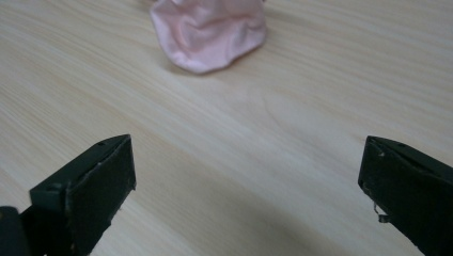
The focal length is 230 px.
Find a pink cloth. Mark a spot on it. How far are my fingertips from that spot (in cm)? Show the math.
Where the fingertips would meet: pixel (244, 141), depth ≈ 11.2 cm
Pink cloth: pixel (196, 40), depth ≈ 20.2 cm
Ahead = object depth - fingertip depth = 20.2 - 11.2 = 9.0 cm
Right of the fingertips ≈ -3.5 cm
Down from the fingertips ≈ -8.3 cm
Total distance = sqrt(ahead^2 + right^2 + down^2) = sqrt(9.0^2 + (-3.5)^2 + (-8.3)^2) = 12.7 cm
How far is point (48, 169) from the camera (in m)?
0.166
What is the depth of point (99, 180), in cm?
6.7
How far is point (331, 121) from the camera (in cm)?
16.5
